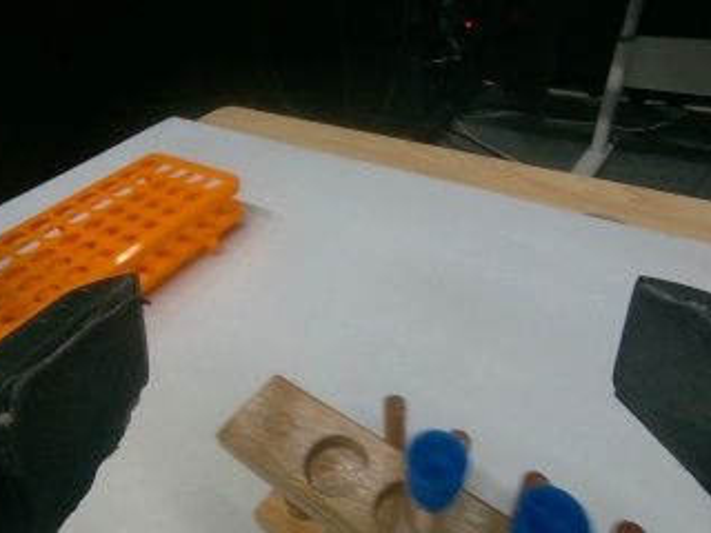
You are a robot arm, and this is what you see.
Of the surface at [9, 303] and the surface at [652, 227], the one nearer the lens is the surface at [9, 303].
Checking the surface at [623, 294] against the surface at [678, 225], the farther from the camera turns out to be the surface at [678, 225].
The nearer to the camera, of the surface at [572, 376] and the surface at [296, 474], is the surface at [296, 474].
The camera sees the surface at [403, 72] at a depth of 1604 millimeters.
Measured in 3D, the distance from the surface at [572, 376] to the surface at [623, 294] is 87 millimeters.
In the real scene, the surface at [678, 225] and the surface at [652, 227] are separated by 23 millimeters, point to point.
